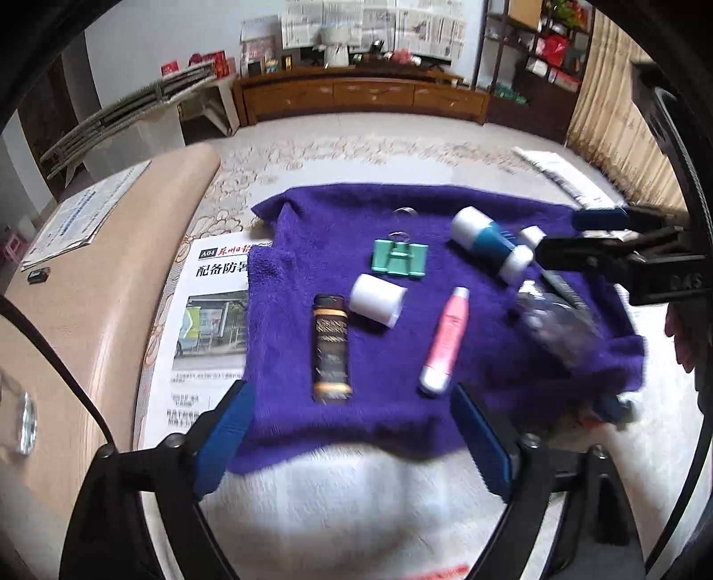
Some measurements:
- Work out how much farther the purple towel at (338,214) lies from the camera than the dark lighter at (331,348) does.
1: 16 cm
2: 8 cm
3: 33 cm
4: 69 cm
- 2
- How do the point at (216,450) and the point at (296,450) compare, which is closer to the camera?
1: the point at (296,450)
2: the point at (216,450)
- 2
- Find the depth of the point at (471,312).
1: 20 cm
2: 32 cm
- 1
- Between the point at (332,414) and the point at (459,398), which is further from where the shot was taken?
1: the point at (459,398)
2: the point at (332,414)
- 2
- I'm trying to tell which is farther from the camera, the point at (243,484) or the point at (266,121).
1: the point at (243,484)
2: the point at (266,121)
- 2
- What's the spatial distance between the purple towel at (338,214) and the dark lighter at (331,348)?
1: 14 cm
2: 23 cm
- 1
- What is the Euclidean distance between the point at (216,450) and the point at (459,398)?
1: 2 cm
2: 1 cm
3: 5 cm
4: 9 cm
- 4
